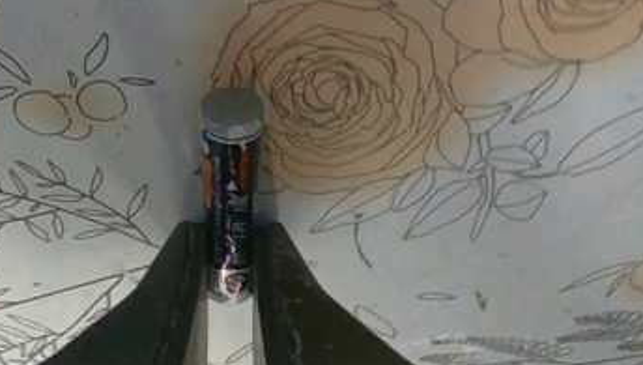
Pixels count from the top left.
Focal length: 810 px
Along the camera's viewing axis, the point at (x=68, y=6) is 119 mm out.
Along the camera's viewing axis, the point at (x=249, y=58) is 127 mm out.
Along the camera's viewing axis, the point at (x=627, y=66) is 133 mm out.
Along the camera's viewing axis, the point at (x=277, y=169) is 142 mm out.
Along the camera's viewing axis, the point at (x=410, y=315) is 167 mm out.
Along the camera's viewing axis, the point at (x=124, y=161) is 138 mm out.
